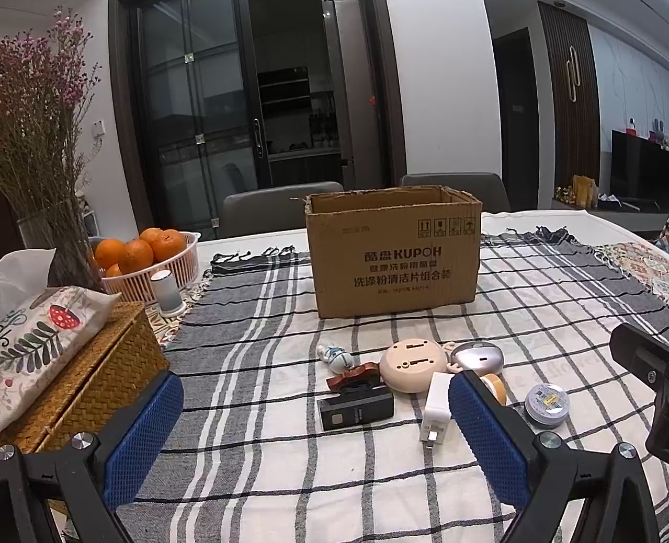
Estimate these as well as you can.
Measured from the camera, the woven tissue box at (99, 375) is 9.2 inches away.
Measured from the camera, the spot at pixel (234, 89) is 58.2 inches away.
Measured from the camera, the spot at pixel (230, 42) is 53.4 inches away.
Measured from the camera, the spot at pixel (143, 427) is 2.9 inches away.
